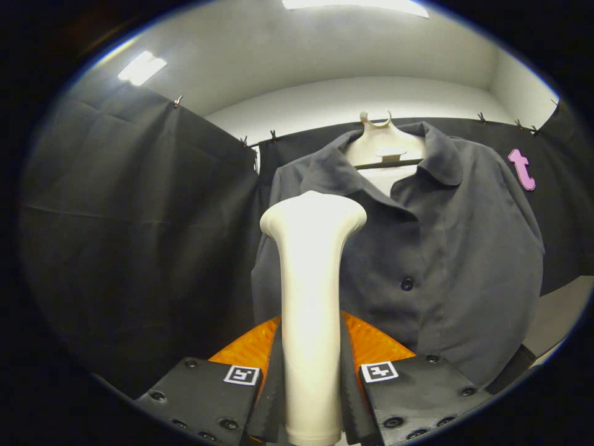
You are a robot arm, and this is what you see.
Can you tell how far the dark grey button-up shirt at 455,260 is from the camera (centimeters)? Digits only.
18.8
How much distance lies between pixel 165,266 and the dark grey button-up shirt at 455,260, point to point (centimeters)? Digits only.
73.1
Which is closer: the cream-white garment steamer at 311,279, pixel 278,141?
cream-white garment steamer at 311,279
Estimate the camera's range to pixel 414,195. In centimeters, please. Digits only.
23.5
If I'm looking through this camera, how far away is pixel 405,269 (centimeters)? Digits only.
21.3
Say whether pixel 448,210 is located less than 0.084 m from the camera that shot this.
nope
